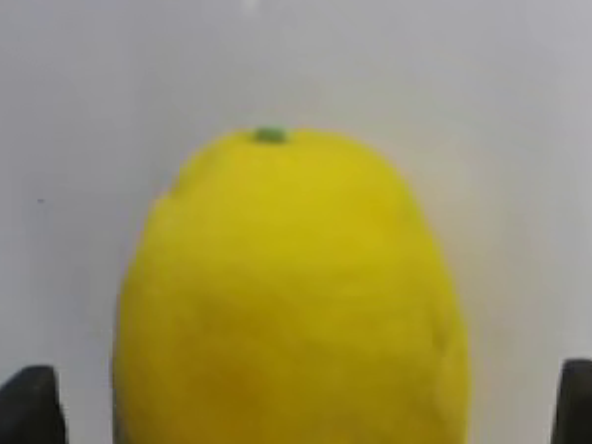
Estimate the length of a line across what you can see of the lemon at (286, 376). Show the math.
Real span ≈ 4.6 cm
Edge pixels: (113, 376), (466, 376)
Span in pixels = 466 − 113 = 353 px
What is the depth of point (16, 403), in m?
0.107
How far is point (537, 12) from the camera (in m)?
0.139
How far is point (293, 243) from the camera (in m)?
0.116
